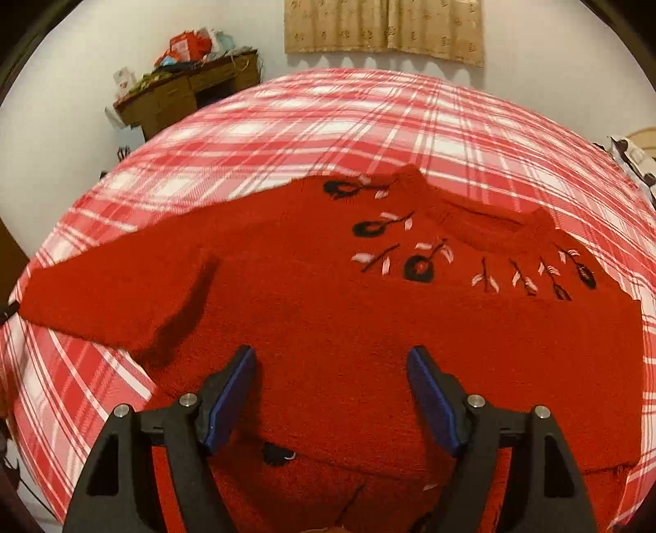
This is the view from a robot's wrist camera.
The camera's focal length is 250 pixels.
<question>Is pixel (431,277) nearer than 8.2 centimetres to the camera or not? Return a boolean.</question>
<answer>false</answer>
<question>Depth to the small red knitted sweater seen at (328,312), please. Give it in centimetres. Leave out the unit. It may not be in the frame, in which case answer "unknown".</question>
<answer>13.6</answer>
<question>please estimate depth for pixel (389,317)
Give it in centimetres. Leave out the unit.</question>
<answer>13.3</answer>
